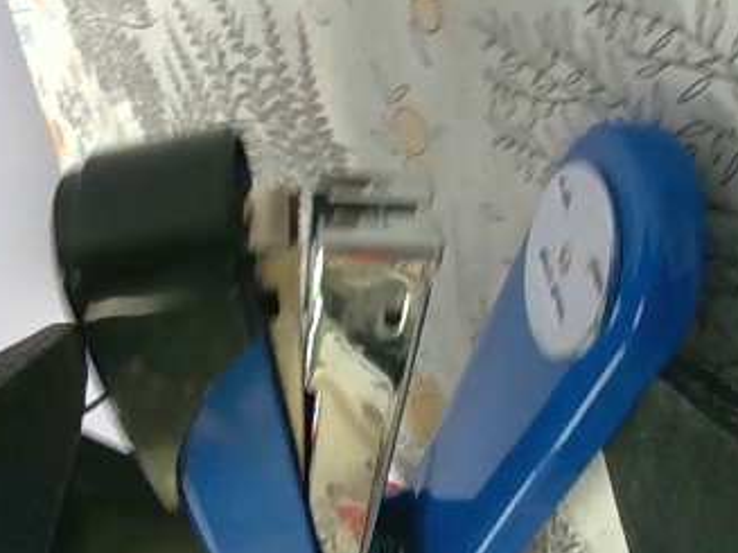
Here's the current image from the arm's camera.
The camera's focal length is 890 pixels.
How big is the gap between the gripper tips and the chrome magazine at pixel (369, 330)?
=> The fingertips are 17 millimetres from the chrome magazine at pixel (369, 330).
